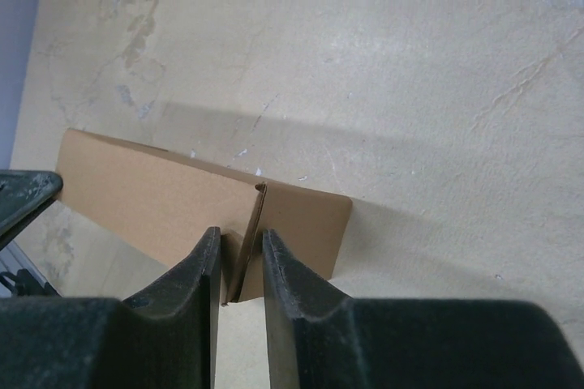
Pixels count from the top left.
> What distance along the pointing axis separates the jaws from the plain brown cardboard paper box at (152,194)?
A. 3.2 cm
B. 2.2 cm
A
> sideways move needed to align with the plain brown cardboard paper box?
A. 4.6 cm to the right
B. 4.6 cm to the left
B
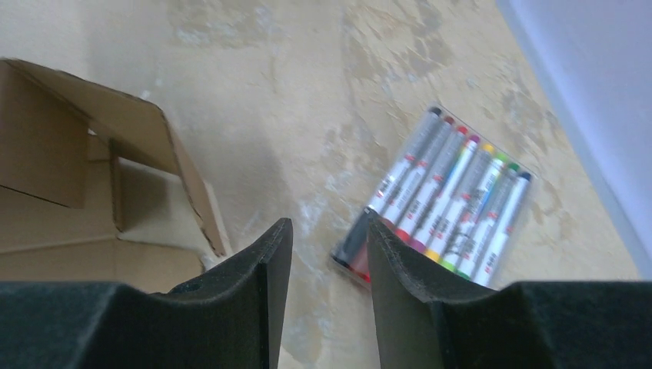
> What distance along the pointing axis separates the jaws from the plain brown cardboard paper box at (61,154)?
1.8 cm
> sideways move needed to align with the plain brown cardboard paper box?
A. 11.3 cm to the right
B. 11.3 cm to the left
B
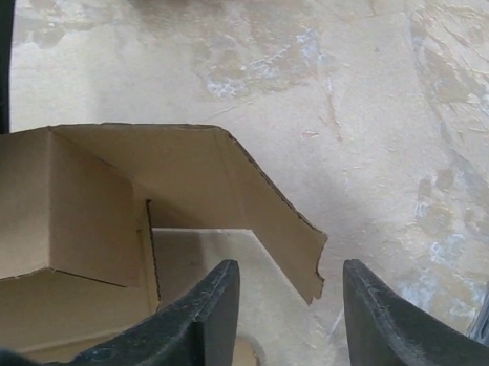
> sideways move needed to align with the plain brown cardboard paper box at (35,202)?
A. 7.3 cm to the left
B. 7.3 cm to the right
A
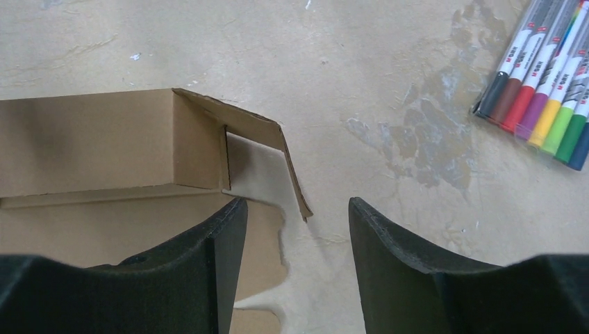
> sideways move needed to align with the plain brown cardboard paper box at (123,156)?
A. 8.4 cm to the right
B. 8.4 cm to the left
B
